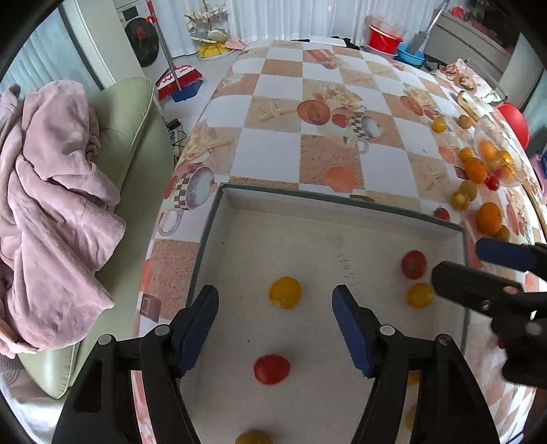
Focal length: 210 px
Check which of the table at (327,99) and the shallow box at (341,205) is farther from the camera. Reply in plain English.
The table is further.
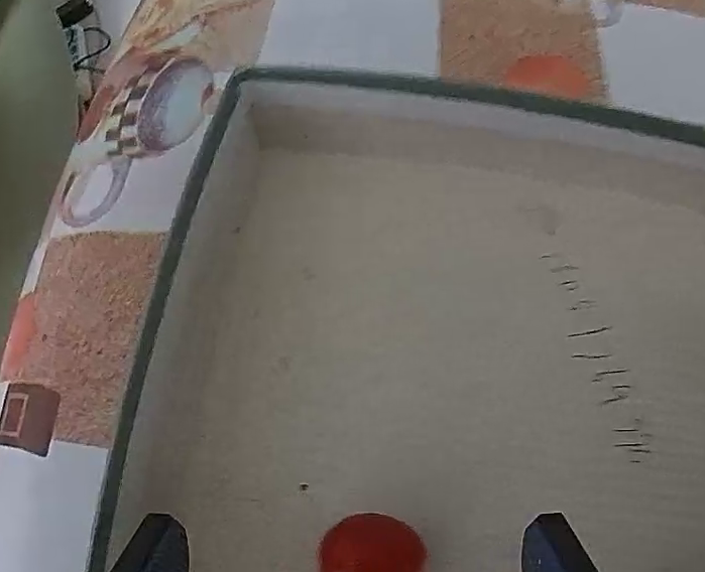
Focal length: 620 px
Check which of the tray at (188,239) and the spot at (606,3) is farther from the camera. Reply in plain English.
The spot at (606,3) is further.
